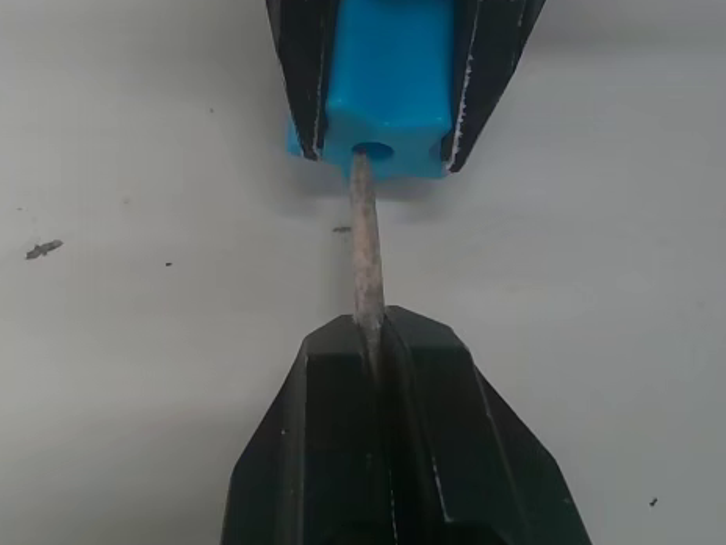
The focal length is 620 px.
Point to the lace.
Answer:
(366, 254)

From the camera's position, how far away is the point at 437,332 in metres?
0.082

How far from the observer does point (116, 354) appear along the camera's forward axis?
0.355ft

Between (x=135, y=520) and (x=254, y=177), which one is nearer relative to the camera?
(x=135, y=520)

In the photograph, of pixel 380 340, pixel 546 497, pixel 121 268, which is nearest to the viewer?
pixel 546 497

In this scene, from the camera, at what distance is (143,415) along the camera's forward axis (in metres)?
0.104

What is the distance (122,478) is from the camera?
0.327 ft

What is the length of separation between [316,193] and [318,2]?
0.132 ft

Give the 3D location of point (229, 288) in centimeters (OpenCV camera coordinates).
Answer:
(-2.5, 0.3, 11.5)

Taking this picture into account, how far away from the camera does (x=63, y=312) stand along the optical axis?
111 millimetres

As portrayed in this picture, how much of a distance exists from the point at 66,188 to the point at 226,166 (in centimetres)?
3.3

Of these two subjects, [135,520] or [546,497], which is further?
[135,520]

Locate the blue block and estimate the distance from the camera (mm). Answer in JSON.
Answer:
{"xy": [385, 75], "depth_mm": 103}

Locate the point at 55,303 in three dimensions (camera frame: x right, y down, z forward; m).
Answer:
(-0.058, 0.006, 0.112)

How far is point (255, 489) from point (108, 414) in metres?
0.052

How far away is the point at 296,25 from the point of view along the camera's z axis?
0.094m

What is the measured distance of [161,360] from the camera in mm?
108

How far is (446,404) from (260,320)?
53mm

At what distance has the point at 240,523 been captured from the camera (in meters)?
0.061
